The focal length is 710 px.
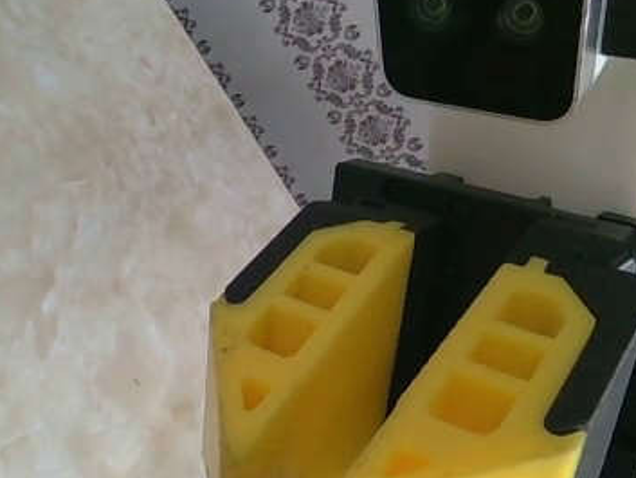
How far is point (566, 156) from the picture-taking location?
6.13 inches

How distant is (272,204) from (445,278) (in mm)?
462

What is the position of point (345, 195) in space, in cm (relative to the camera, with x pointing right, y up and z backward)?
(0.6, 1.0, -17.1)

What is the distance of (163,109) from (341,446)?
0.44 meters

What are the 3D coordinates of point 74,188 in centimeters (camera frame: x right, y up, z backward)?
(-14.6, 3.0, -42.5)

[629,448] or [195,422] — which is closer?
[629,448]

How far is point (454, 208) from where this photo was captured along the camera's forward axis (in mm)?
158

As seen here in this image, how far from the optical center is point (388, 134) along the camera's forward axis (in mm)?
683

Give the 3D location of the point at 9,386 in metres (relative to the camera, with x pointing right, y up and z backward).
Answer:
(-0.150, -0.072, -0.337)

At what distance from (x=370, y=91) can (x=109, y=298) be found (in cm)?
35.1

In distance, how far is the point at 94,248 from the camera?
1.374 feet

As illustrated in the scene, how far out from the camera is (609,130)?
14.7 cm

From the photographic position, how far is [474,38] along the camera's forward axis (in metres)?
0.14

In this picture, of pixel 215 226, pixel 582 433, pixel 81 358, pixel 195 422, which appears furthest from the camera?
pixel 215 226

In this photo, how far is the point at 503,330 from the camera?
4.60 inches

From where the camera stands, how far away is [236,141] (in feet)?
1.98

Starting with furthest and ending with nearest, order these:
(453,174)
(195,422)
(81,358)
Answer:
(195,422) → (81,358) → (453,174)

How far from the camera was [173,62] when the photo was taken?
56.7 centimetres

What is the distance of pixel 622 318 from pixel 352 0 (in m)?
0.56

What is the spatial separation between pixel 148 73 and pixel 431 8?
42.5 cm

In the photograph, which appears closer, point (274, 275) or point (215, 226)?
point (274, 275)

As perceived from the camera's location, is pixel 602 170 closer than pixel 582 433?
No
